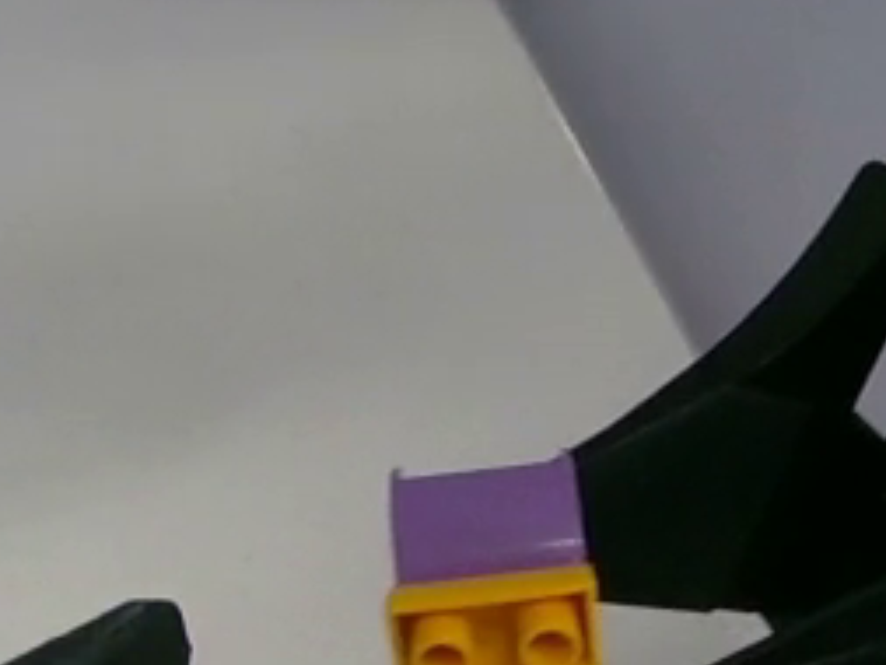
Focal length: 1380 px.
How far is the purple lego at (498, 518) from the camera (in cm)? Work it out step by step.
Physical span ≈ 3.0 cm
Opposite edges: (395, 530), (580, 510)
Apparent span = √((580 - 395)² + (530 - 510)²) = 186 px
Distance from the camera = focal length × physical span / apparent span = 1380 × 3.0 / 186 = 22.3 cm
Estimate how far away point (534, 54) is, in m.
0.788
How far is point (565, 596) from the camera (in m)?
0.210
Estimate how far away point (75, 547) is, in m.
0.465
